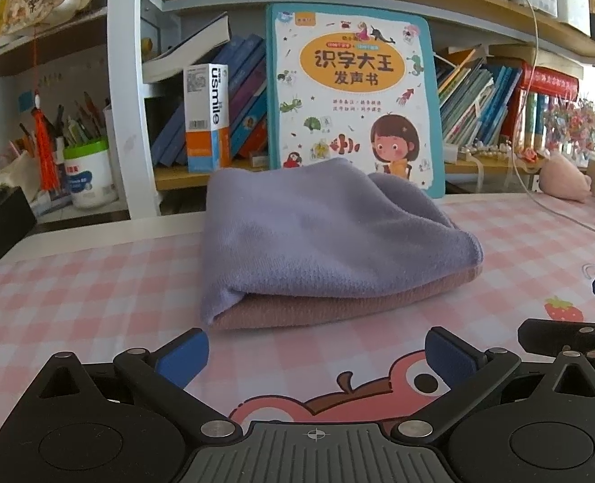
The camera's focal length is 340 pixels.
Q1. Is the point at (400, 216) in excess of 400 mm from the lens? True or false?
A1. false

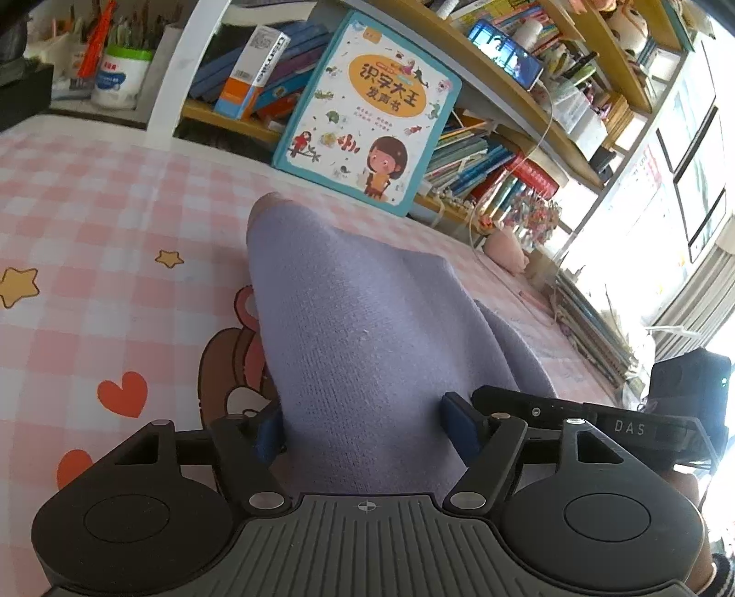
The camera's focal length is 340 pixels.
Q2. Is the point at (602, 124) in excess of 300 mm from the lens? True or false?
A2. true

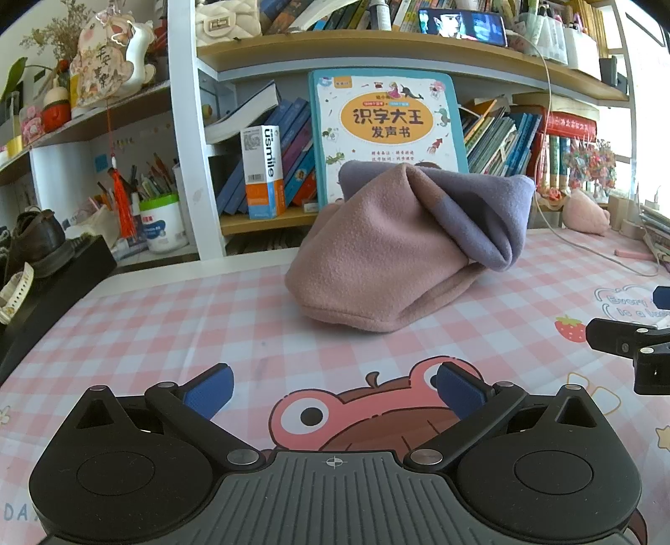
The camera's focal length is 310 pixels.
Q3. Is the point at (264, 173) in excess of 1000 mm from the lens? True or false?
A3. false

